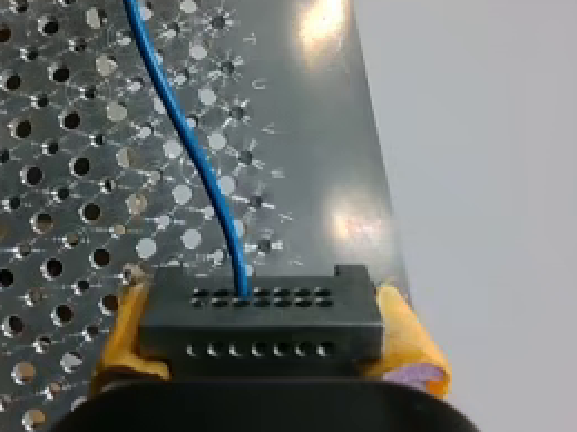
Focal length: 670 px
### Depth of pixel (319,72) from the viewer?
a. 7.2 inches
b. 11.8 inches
b.

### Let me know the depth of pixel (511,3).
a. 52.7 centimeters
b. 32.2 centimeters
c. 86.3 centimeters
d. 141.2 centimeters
b.

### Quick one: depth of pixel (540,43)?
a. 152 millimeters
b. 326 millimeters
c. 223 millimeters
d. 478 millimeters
b.

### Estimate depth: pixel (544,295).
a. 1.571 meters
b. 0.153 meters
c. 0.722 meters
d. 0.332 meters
d.

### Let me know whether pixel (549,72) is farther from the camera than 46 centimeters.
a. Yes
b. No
b.

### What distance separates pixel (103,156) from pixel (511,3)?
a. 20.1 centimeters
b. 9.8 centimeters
a.

